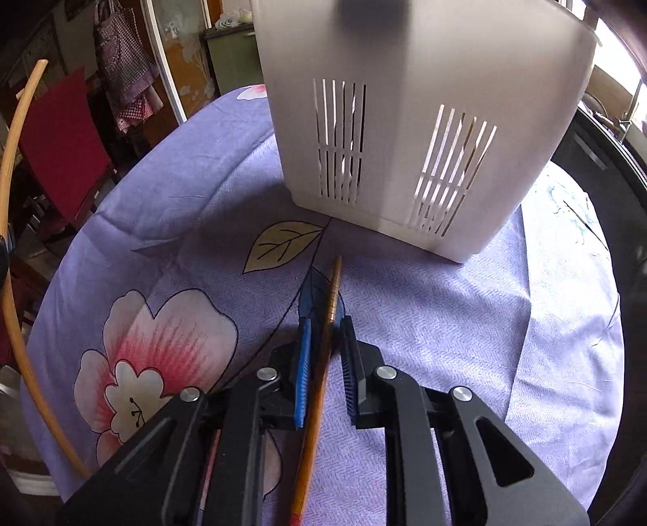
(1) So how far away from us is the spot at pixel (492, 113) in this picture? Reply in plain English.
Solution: Looking through the camera, the spot at pixel (492, 113) is about 6.2 centimeters away.
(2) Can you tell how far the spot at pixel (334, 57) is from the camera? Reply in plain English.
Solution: The depth of the spot at pixel (334, 57) is 7.2 centimeters.
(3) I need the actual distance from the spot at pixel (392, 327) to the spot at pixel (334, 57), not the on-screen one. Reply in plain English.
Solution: The distance from the spot at pixel (392, 327) to the spot at pixel (334, 57) is 13.3 centimeters.
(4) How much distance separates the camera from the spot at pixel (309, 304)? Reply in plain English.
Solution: The distance from the camera to the spot at pixel (309, 304) is 13.8 centimeters.
